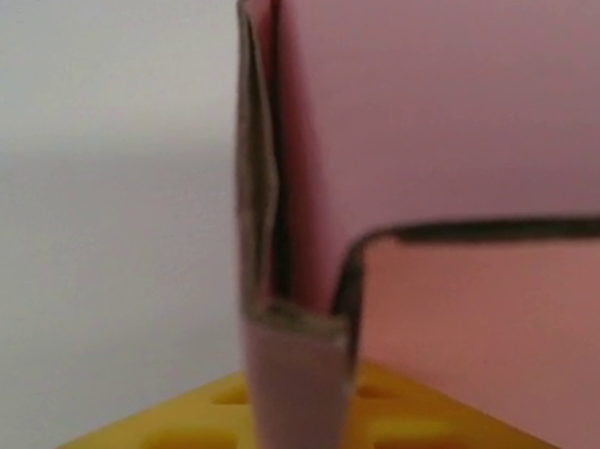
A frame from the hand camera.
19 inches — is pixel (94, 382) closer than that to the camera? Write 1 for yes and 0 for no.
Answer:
1
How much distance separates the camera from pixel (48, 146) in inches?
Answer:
10.0 inches
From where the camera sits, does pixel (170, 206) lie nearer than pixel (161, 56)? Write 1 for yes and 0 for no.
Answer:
1
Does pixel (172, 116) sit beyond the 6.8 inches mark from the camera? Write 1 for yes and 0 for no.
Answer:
1
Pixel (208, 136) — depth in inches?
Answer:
10.3 inches
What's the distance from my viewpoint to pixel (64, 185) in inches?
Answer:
9.6 inches
